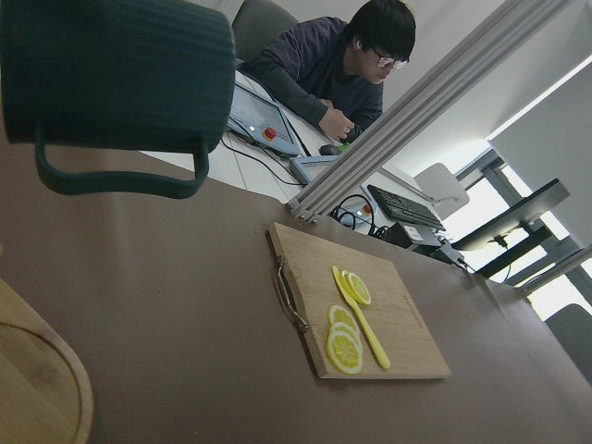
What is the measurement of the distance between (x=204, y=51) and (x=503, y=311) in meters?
1.29

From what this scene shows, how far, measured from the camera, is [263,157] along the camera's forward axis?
3.474 ft

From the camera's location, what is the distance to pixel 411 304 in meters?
0.81

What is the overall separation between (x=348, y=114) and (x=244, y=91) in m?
0.64

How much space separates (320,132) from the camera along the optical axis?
1.50m

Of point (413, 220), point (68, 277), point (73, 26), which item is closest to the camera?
point (73, 26)

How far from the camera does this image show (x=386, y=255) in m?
0.92

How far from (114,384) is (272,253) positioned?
1.020 feet

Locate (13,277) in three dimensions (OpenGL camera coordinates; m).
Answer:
(-0.229, -0.043, -0.346)

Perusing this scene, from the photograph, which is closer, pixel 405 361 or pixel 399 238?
pixel 405 361

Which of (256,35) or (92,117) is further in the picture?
(256,35)

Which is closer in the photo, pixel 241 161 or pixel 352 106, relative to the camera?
pixel 241 161

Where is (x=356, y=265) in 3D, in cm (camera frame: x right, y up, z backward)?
(10.5, -7.2, -75.4)

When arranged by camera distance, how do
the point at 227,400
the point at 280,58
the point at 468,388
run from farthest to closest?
1. the point at 280,58
2. the point at 468,388
3. the point at 227,400

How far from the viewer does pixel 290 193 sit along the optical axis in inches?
40.74

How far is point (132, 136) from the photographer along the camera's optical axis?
0.674 ft

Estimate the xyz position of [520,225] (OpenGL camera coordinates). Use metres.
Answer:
(0.689, -0.002, -1.325)

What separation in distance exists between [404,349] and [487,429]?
22.8 centimetres

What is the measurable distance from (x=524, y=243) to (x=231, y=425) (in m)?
1.22

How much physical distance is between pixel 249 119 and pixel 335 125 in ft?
1.68

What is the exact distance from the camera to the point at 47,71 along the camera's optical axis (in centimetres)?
17.9

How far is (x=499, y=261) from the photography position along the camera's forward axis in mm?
1379

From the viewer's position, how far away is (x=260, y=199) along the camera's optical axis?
27.43 inches
